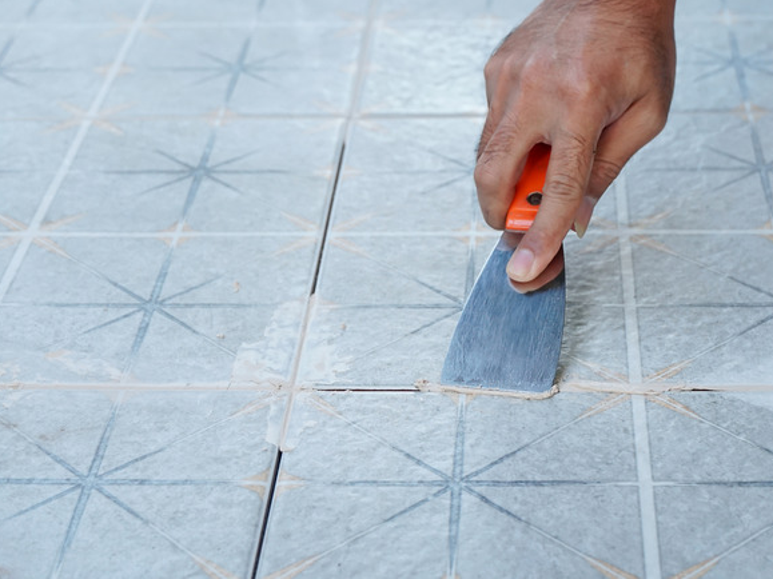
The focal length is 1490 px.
Question: From this photo, how wide is the putty knife at (509, 315)? A rough figure will do.
Answer: 6 centimeters.

Question: How far from the camera would you say the putty knife at (509, 315) is? A rough figure will do.
Answer: 86 centimeters.

Question: How far apart, point to point, are the putty knife at (509, 315) and the orange handle at (529, 190)? A rough figure will do.
Answer: 7 centimeters.

